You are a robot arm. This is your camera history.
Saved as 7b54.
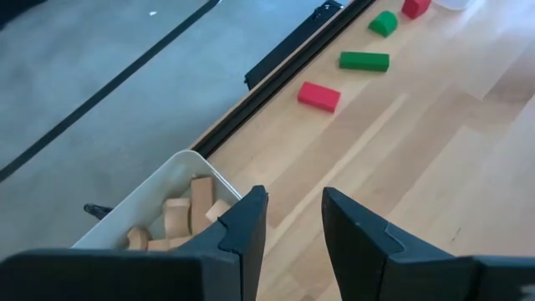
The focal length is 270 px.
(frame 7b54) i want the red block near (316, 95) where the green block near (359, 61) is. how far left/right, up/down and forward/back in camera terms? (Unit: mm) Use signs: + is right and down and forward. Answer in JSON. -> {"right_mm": 72, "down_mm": -58, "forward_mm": 14}
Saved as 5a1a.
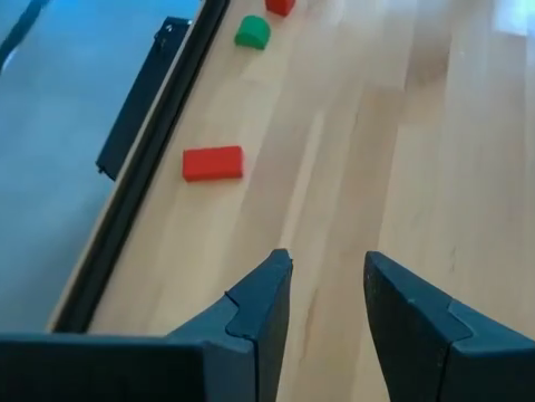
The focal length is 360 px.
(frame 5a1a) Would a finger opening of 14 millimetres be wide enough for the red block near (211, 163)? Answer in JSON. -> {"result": false}
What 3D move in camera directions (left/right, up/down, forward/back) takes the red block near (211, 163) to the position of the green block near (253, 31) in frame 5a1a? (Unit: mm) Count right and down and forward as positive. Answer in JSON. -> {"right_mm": 36, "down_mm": -165, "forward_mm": 61}
